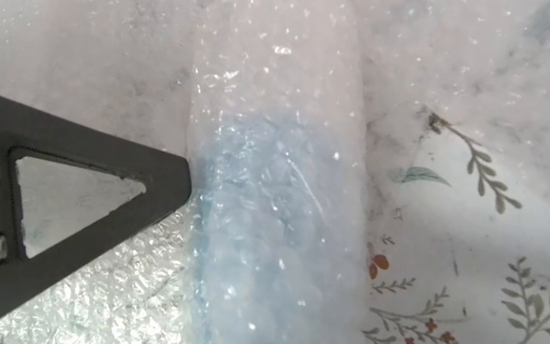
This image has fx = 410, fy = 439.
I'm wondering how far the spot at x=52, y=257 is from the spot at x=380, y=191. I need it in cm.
13.3
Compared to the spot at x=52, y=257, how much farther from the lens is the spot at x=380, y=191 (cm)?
7.3
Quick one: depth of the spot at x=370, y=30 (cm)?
21.5
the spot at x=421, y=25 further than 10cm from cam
Yes
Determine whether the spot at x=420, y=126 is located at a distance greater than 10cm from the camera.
Yes
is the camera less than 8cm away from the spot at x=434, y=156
No
